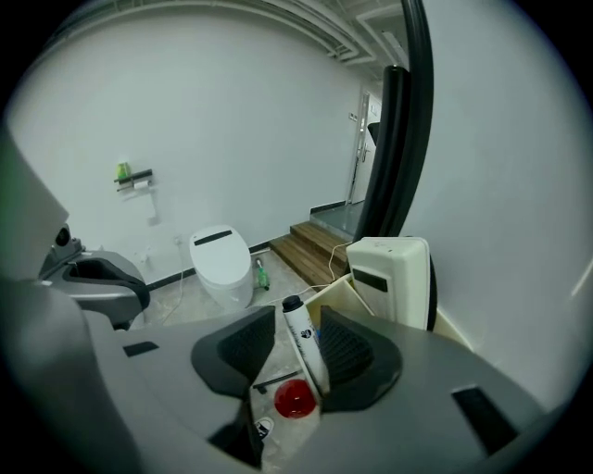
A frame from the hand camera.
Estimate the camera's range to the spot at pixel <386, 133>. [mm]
85
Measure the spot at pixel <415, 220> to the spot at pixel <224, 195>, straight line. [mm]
1343
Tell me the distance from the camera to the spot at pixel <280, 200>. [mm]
1562
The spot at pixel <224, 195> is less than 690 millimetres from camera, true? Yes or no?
No.
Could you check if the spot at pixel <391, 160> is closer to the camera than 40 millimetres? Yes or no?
No.
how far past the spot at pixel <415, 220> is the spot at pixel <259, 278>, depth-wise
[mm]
1113
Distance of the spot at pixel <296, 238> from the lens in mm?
1805
